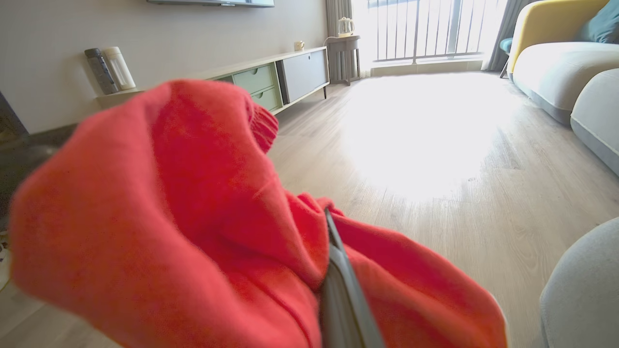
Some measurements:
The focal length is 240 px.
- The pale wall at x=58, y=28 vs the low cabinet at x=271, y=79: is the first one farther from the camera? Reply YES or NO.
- NO
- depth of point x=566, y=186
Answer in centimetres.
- Close to 85.5 centimetres.
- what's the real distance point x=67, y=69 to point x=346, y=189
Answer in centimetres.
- 133.3 centimetres
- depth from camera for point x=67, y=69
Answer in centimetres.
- Depth: 100.1 centimetres.
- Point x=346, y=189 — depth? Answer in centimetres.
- Roughly 106.8 centimetres.
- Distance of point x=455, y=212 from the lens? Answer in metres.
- Around 0.838 metres.
